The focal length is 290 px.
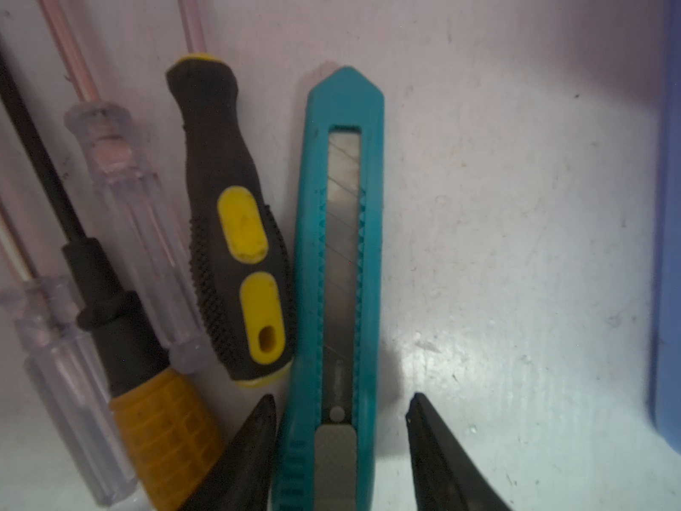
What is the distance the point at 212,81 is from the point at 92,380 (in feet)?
0.29

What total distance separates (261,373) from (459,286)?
72 mm

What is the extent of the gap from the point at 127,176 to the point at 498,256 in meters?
0.12

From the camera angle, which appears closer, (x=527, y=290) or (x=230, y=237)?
(x=230, y=237)

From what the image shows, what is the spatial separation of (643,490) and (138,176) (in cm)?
22.0

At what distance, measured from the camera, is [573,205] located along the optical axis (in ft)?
0.34

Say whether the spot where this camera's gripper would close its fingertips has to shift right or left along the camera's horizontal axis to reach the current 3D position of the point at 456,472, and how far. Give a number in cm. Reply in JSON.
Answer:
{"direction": "right", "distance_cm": 2.7}

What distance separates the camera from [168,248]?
8.2 centimetres

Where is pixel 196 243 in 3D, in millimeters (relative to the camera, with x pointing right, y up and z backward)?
(-37, 3, -74)

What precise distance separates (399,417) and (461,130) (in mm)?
99

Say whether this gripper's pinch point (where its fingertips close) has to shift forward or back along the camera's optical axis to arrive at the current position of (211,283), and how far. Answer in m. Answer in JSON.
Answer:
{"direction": "back", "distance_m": 0.022}

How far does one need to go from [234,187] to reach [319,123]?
3.1 centimetres

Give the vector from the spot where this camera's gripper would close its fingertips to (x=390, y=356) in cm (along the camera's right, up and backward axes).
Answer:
(1.9, 1.5, -1.0)

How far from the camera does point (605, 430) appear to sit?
0.382 feet

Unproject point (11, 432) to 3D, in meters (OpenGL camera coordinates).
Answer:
(-0.108, -0.054, -0.094)

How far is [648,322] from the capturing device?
11.2 cm

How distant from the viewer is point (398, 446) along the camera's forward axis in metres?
0.11

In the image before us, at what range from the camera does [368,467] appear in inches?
3.68

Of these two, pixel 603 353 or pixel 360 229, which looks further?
pixel 603 353

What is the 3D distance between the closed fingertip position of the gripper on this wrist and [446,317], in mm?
50

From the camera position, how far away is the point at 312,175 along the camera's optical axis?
3.37 inches

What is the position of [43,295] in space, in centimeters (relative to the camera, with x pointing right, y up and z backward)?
(-8.6, -1.1, -8.3)

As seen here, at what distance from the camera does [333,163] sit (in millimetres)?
92

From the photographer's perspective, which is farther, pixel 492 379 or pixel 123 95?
pixel 492 379

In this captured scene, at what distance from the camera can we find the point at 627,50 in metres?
0.10
